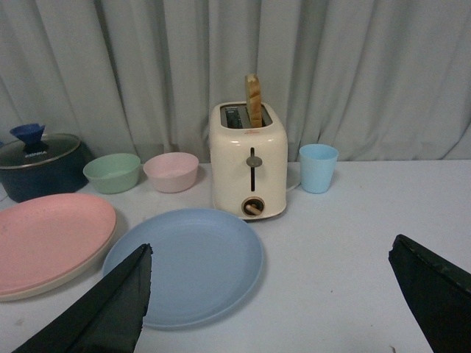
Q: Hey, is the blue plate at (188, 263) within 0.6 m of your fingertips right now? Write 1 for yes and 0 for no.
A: 1
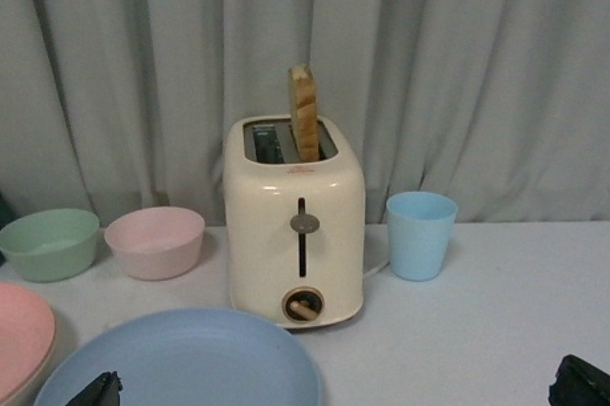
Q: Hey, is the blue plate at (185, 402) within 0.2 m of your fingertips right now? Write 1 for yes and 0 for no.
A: 0
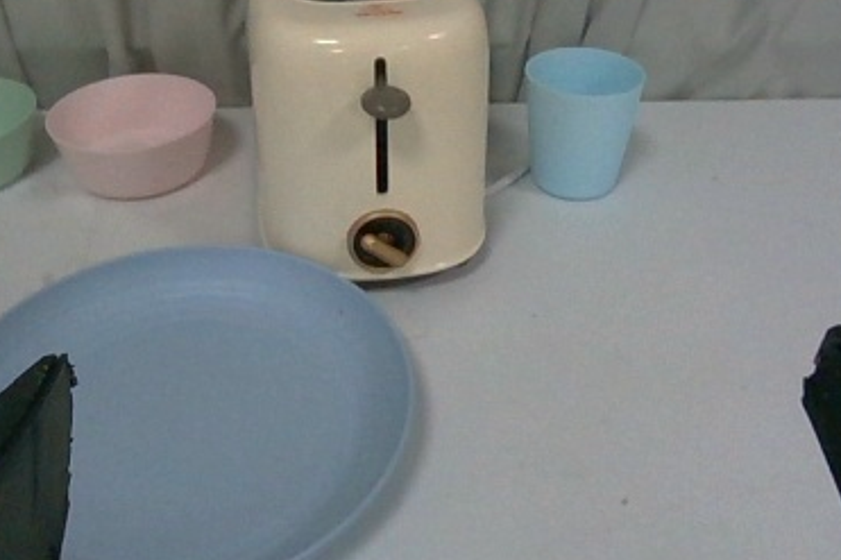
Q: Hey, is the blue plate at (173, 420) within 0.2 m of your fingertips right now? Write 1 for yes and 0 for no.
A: 0
